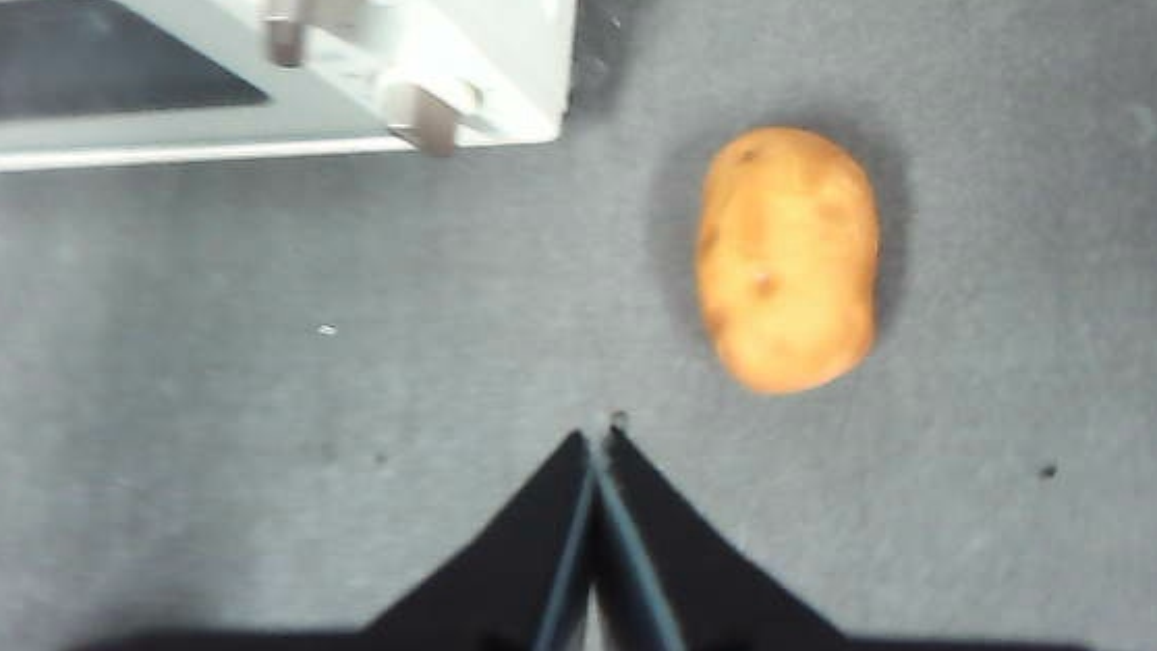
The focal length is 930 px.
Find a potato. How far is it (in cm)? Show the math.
Position in the image: (786, 233)
Edges: (786, 129), (786, 392)
Span in pixels = 392 - 129 = 263 px
Physical span ≈ 8.8 cm
Distance from the camera = focal length · physical span / span in pixels = 930 · 8.8 / 263 = 31.1 cm
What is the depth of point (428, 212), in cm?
40.1
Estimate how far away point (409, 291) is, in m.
0.394
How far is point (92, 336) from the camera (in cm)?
44.0
